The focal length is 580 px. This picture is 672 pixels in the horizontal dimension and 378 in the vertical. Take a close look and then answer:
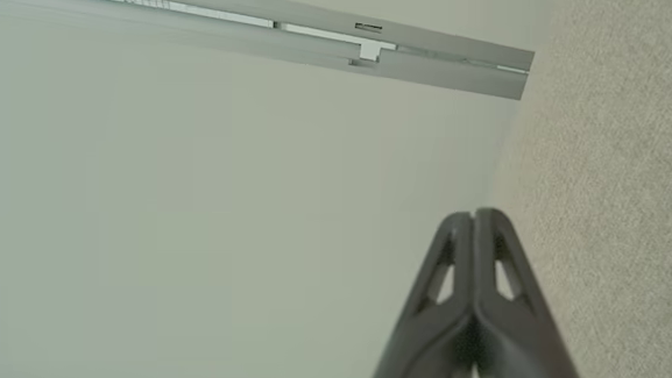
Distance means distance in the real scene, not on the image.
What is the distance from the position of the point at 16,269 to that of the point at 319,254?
454mm

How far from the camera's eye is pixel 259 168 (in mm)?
859

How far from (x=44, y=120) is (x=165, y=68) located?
0.183 m

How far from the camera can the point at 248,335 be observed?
1045 mm

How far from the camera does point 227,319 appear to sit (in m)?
1.027

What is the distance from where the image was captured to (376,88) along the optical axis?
782 mm

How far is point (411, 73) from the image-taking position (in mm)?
767

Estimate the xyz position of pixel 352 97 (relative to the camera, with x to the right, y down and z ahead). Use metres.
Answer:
(0.024, -0.124, 0.790)

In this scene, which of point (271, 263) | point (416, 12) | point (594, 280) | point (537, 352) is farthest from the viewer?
point (271, 263)

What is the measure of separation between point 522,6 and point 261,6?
0.325 meters

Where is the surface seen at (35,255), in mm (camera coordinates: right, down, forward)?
(-440, 99, 963)

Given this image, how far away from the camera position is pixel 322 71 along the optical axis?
30.44 inches

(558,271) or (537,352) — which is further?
(558,271)

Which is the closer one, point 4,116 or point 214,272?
point 4,116

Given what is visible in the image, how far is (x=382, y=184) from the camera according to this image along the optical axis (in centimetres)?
86.5

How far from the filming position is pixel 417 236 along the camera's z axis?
91.3 cm

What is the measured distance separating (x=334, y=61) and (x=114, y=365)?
2.262 ft

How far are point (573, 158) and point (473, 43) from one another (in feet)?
1.560

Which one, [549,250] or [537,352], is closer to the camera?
[537,352]

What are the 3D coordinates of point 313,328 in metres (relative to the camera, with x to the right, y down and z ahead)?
(-0.034, 0.243, 1.032)

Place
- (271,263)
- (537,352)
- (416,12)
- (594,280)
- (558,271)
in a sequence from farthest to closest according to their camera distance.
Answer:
(271,263), (416,12), (558,271), (594,280), (537,352)

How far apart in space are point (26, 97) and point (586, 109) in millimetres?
742

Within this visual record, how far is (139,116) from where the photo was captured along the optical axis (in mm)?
823
